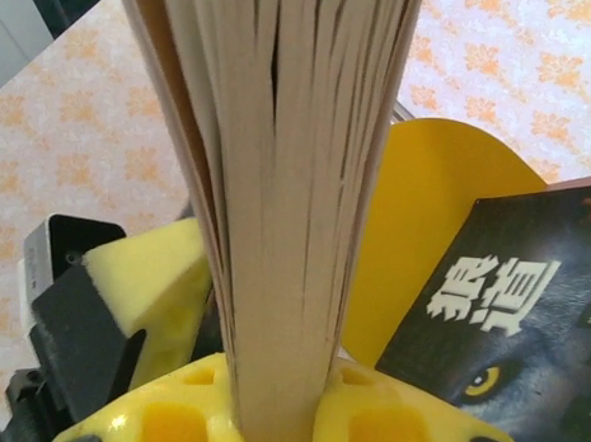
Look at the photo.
Operator: Has the spot at (353, 234) got more than 10 centimeters of space between it and the camera?
Robot: nope
Operator: Camera distance of the wolf-face book at (561, 324)?
Robot: 22.7 centimeters
Operator: Tell me how far into the scene the spot at (373, 426) sits, measured from the camera.
Robot: 7.3 centimeters
Operator: Need to know if the spot at (409, 106) is further from the camera than the spot at (567, 40).
Robot: yep
Operator: Measure the spot at (409, 106) to the spot at (373, 426), straight line.
Robot: 75.8 centimeters
Operator: What is the Euclidean distance between the wolf-face book at (561, 324) and the spot at (567, 40)?
Robot: 39.5 centimeters
